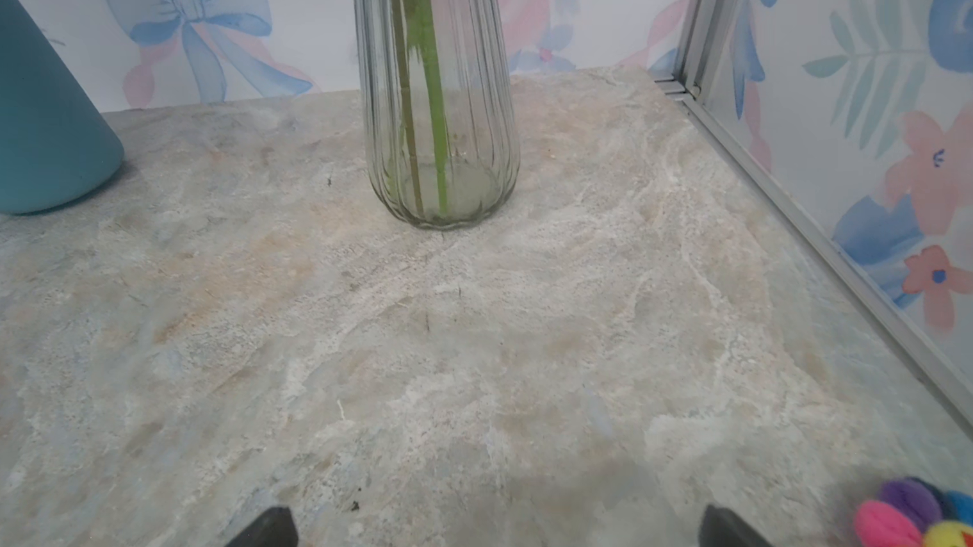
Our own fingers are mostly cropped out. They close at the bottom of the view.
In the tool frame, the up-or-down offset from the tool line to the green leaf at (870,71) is 7.7 cm up.
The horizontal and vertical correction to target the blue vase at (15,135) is 31.4 cm left and 4.3 cm up.
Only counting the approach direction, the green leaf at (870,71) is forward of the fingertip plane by 26.8 cm.
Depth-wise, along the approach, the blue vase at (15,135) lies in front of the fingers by 23.8 cm.
